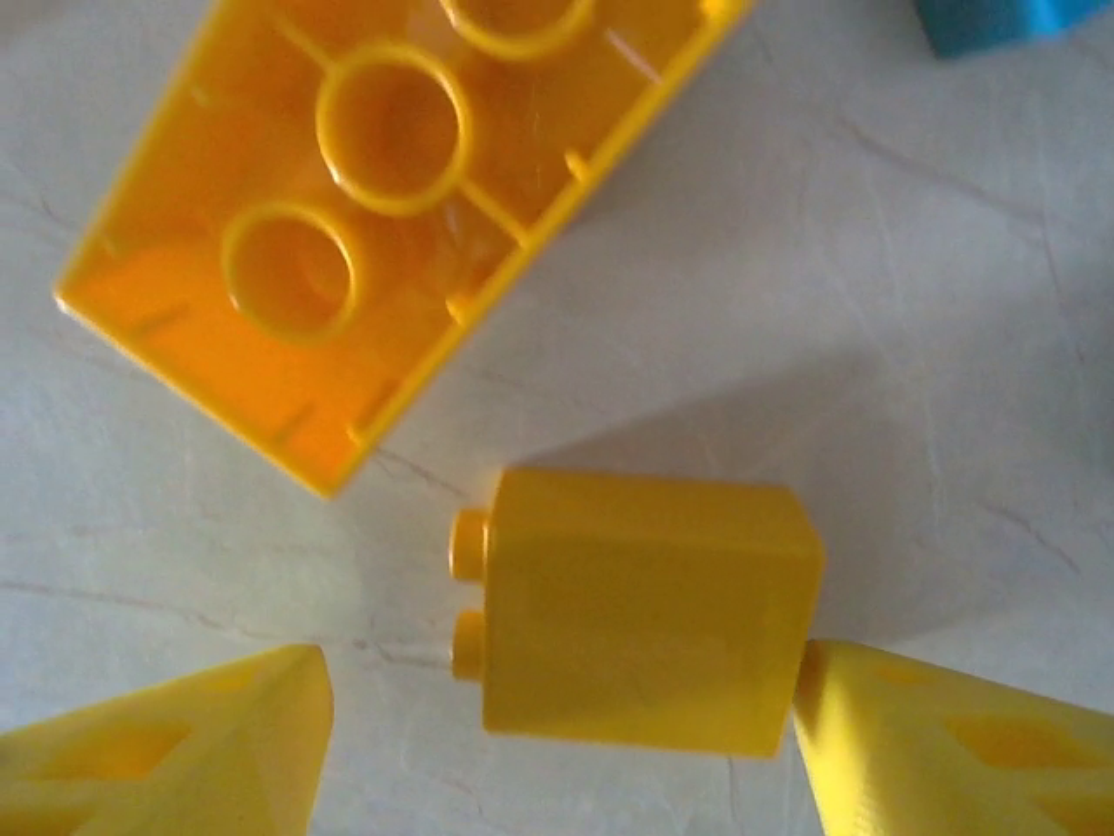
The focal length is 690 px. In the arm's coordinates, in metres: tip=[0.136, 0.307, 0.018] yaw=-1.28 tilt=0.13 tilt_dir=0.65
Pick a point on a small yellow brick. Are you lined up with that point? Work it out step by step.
Small yellow brick: pixel (636, 610)
Spot straight below the gripper: (559, 678)
Gap right in the picture ≈ 0.009 m
Gap up in the picture ≈ 0.016 m
Picture right, in the arm's axes = (cos(yaw), sin(yaw)) = (cos(-1.28), sin(-1.28)) = (0.287, -0.958)
Picture up, in the arm's axes = (-sin(yaw), cos(yaw)) = (0.958, 0.287)
Move = gap right × picture right + gap up × picture up = 0.009 × (0.287, -0.958) + 0.016 × (0.958, 0.287) = (0.018, -0.004) m
Goal = tip + move = (0.136, 0.307) + (0.018, -0.004) = (0.154, 0.303) m
Distance to move = √(0.018² + (-0.004)²) = 0.018 m
Lined up (within 0.02 m)? 0.018 < 0.02, so yes
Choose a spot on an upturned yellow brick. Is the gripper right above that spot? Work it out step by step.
Upturned yellow brick: pixel (385, 194)
Spot straight below the gripper: (559, 678)
Gap right in the picture ≈ -0.014 m
Gap up in the picture ≈ 0.063 m
Picture right, in the arm's axes = (cos(yaw), sin(yaw)) = (cos(-1.28), sin(-1.28)) = (0.287, -0.958)
Picture up, in the arm's axes = (-sin(yaw), cos(yaw)) = (0.958, 0.287)
Move = gap right × picture right + gap up × picture up = -0.014 × (0.287, -0.958) + 0.063 × (0.958, 0.287) = (0.056, 0.031) m
Goal = tip + move = (0.136, 0.307) + (0.056, 0.031) = (0.192, 0.338) m
Distance to move = √(0.056² + 0.031²) = 0.064 m
Lined up (within 0.02 m)? 0.064 ≥ 0.02, so no
